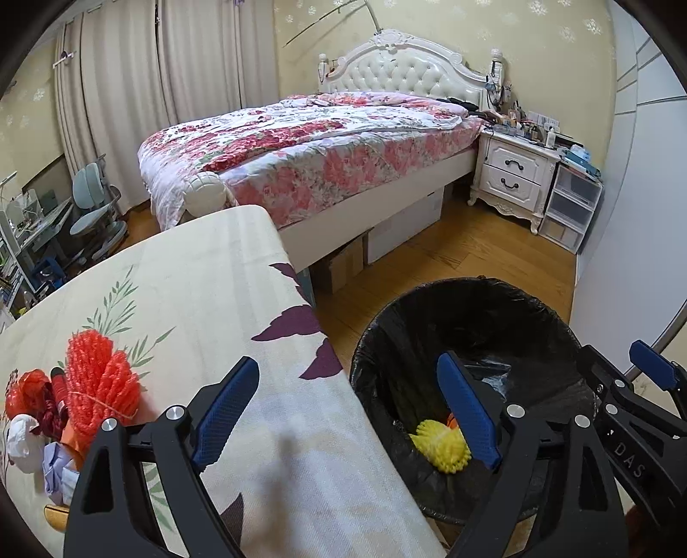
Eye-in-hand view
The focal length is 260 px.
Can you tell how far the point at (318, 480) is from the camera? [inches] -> Depth: 4 in.
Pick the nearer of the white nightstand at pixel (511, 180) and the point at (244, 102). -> the white nightstand at pixel (511, 180)
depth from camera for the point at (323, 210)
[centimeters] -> It's about 76 cm away.
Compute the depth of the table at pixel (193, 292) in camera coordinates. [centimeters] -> Looks like 20 cm.
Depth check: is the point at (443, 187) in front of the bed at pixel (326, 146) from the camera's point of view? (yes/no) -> No.
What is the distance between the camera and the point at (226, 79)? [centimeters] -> It's 192 cm away.
